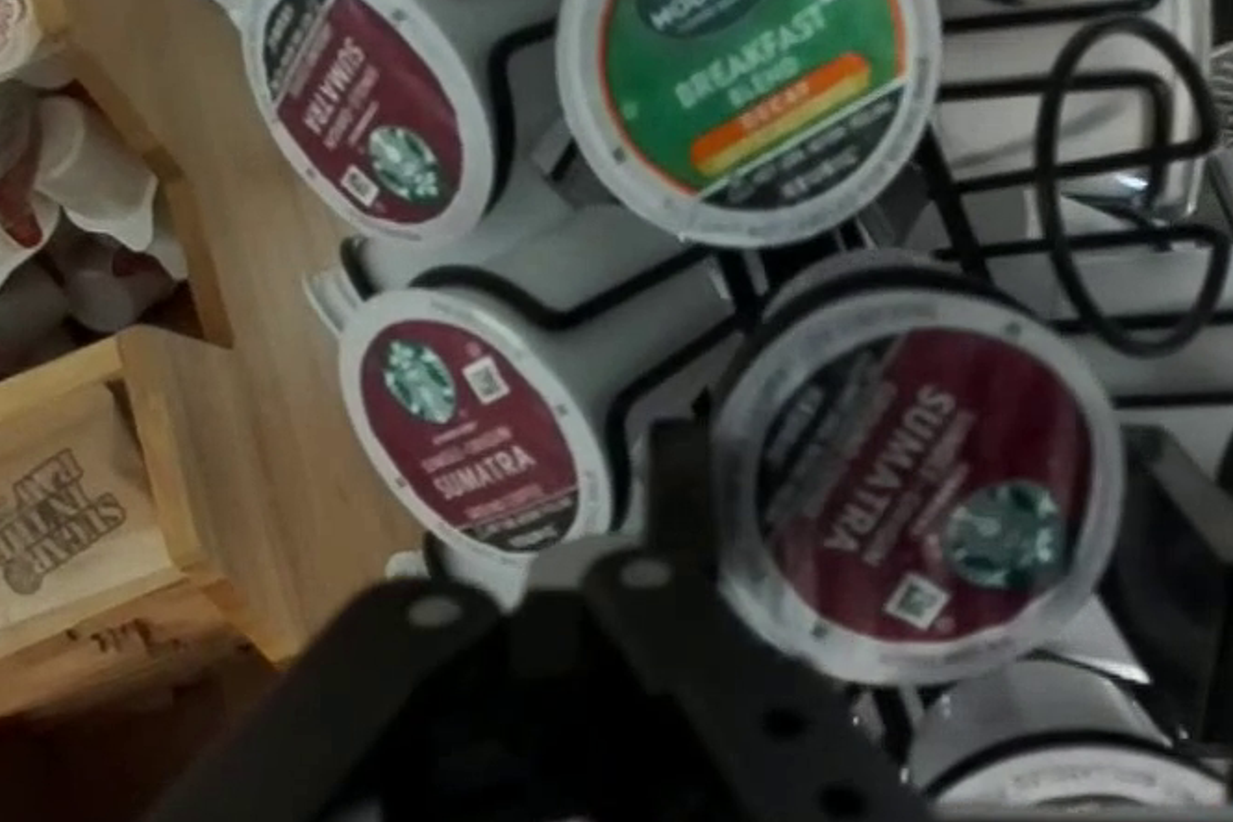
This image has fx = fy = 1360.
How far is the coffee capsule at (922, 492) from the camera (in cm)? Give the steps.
Physical size ≈ 4.7 cm
Endpoints: (729, 384), (1093, 587)
Size in the image = √((1093 - 729)² + (587 - 384)²) = 417 px
Depth = focal length · physical size / size in the image = 1360 · 4.7 / 417 = 15.3 cm
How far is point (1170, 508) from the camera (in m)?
0.144
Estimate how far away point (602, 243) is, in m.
0.202
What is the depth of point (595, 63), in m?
0.173
